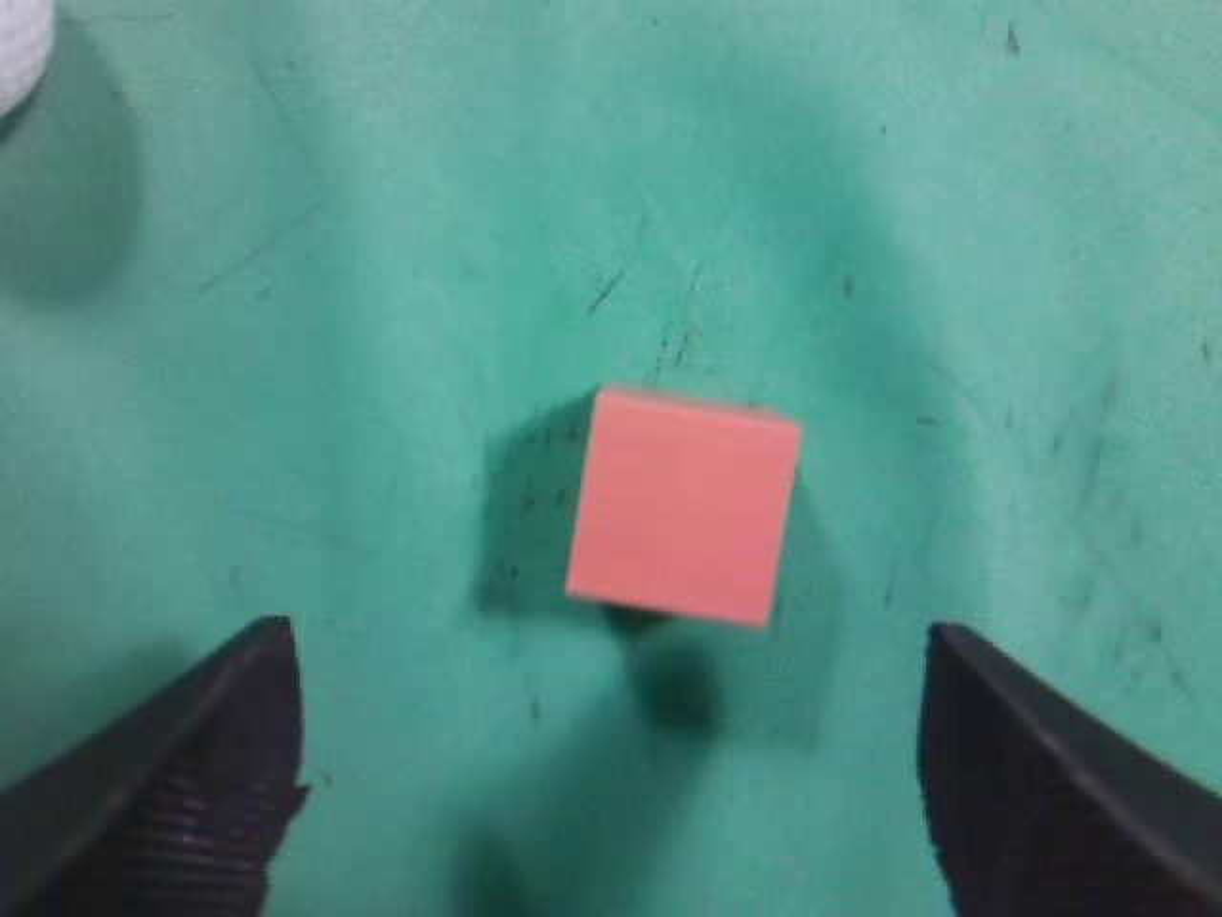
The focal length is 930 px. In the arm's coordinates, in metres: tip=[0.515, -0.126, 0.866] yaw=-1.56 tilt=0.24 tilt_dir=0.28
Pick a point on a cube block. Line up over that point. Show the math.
Cube block: pixel (686, 501)
Going straight down, the gripper lands at: (612, 568)
Offset right in the picture ≈ 0.010 m
Offset up in the picture ≈ 0.010 m
Picture right, in the arm's axes = (cos(yaw), sin(yaw)) = (cos(-1.56), sin(-1.56)) = (0.011, -1.000)
Picture up, in the arm's axes = (-sin(yaw), cos(yaw)) = (1.000, 0.011)
Move = offset right × picture right + offset up × picture up = 0.010 × (0.011, -1.000) + 0.010 × (1.000, 0.011) = (0.010, -0.010) m
Target = tip + move = (0.515, -0.126) + (0.010, -0.010) = (0.525, -0.136) m
Length of the move = √(0.010² + (-0.010)²) = 0.014 m
Lined up before moving (within 0.02 m)? 0.014 < 0.02, so yes
